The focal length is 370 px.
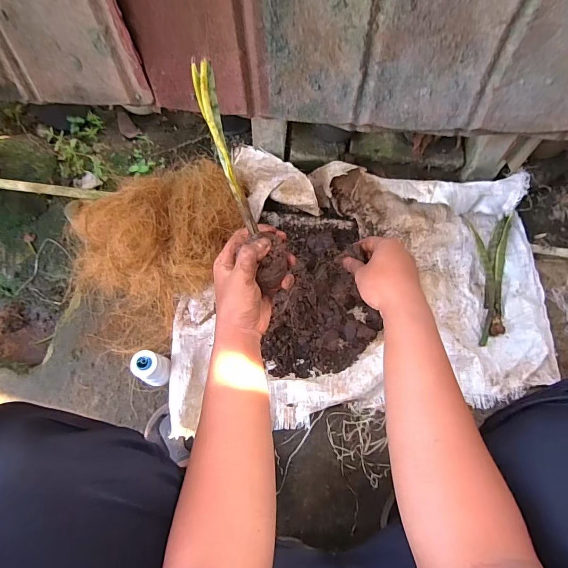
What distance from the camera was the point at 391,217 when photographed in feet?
2.853

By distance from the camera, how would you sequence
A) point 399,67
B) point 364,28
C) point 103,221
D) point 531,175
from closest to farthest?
point 364,28 → point 399,67 → point 103,221 → point 531,175

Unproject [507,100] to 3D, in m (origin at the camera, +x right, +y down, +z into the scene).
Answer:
(0.374, -0.307, 0.612)

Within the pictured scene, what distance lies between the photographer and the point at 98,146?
3.058 feet

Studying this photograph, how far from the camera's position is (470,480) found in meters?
0.319

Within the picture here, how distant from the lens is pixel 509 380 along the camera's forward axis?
28.80 inches

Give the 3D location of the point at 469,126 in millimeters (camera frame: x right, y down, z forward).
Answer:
(330, -280, 650)

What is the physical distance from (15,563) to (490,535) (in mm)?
367

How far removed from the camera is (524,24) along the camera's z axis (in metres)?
0.519

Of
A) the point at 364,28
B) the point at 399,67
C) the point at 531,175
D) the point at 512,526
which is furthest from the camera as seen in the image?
the point at 531,175

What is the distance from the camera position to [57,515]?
282 millimetres

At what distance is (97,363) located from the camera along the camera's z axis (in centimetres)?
74.7

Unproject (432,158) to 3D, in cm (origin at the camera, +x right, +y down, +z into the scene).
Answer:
(36.1, -30.5, 89.0)

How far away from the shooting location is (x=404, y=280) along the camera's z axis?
0.416 meters

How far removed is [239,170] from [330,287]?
0.354 metres

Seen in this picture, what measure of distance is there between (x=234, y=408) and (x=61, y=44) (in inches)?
25.70

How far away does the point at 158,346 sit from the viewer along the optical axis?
75.0 centimetres

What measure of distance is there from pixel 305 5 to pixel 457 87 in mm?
276

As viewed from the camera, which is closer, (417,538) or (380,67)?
(417,538)

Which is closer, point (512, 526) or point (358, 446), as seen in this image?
point (512, 526)

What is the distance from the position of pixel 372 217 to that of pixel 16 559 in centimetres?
81.3

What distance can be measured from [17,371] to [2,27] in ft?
2.032

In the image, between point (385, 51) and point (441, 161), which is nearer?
point (385, 51)
